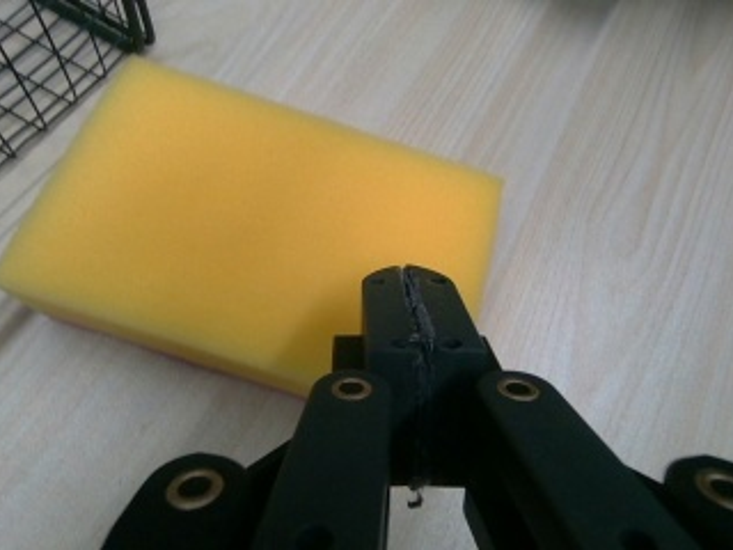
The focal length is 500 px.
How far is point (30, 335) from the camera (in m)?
0.132
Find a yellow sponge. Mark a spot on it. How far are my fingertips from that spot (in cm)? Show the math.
Where the fingertips would meet: at (404, 303), depth ≈ 11.2 cm
Yellow sponge: at (218, 214), depth ≈ 12.2 cm
Forward = object depth − fingertip depth = 12.2 − 11.2 = 1.0 cm
Right of the fingertips ≈ -4.5 cm
Down from the fingertips ≈ -2.1 cm
Distance = √(forward² + right² + down²) = √(1.0² + (-4.5)² + (-2.1)²) = 5.1 cm
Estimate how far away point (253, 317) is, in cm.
11.5
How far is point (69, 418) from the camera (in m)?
0.125
